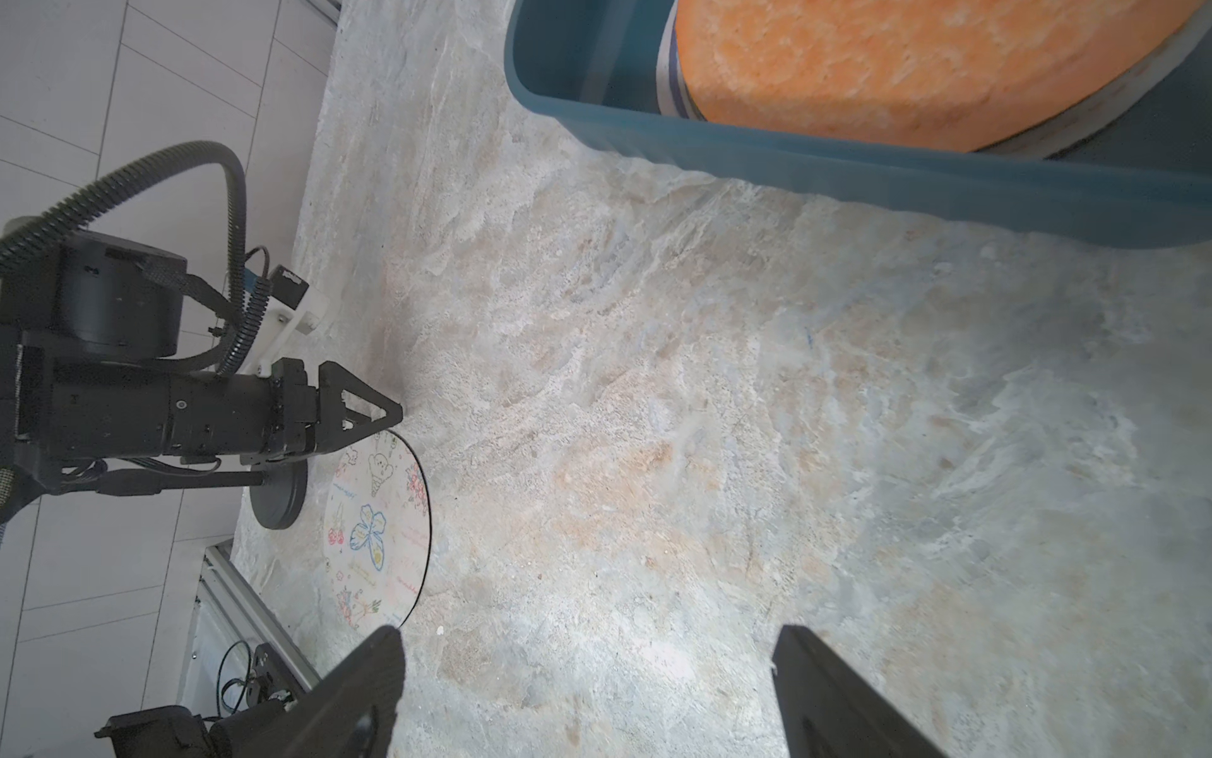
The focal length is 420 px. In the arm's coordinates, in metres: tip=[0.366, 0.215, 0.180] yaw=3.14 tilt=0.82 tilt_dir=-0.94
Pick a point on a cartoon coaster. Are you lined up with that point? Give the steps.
Cartoon coaster: at (376, 514)
Spot straight below the gripper: (753, 539)
Offset right in the picture ≈ -0.356 m
Offset up in the picture ≈ -0.007 m (measured in the arm's xy plane; from this camera angle, the point appears above the landing spot)
Picture right, in the arm's axes = (cos(yaw), sin(yaw)) = (cos(3.14), sin(3.14)) = (-1.000, 0.002)
Picture up, in the arm's axes = (-sin(yaw), cos(yaw)) = (-0.002, -1.000)
Move = offset right × picture right + offset up × picture up = -0.356 × (-1.000, 0.002) + (-0.007) × (-0.002, -1.000) = (0.356, 0.006) m
New position = tip + move = (0.366, 0.215) + (0.356, 0.006) = (0.722, 0.221) m
Length of the move = √(0.356² + 0.006²) = 0.356 m
Lined up (within 0.02 m)? 0.356 ≥ 0.02, so no
